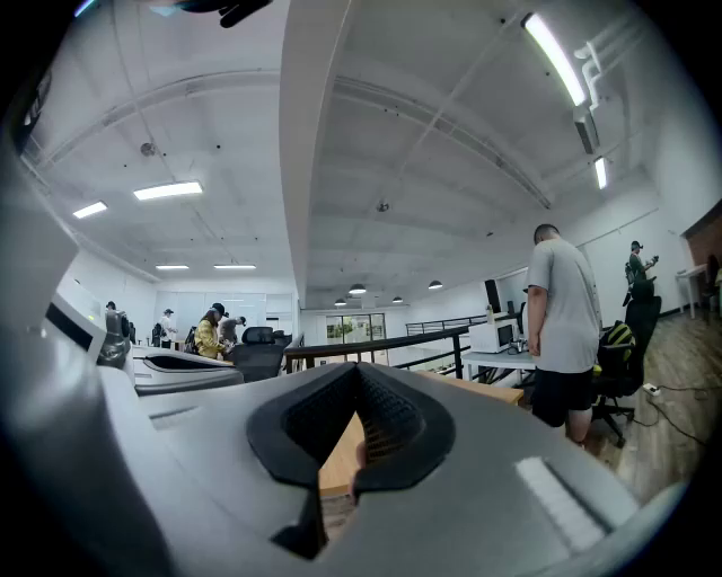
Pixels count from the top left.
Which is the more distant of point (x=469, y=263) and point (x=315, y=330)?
point (x=315, y=330)

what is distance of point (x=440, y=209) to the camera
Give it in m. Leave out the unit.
3.74

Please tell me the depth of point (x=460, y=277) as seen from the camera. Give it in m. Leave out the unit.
6.08

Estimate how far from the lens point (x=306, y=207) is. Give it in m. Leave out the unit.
1.43

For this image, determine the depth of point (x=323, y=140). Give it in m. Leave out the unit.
2.01

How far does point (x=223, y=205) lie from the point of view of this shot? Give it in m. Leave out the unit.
2.92

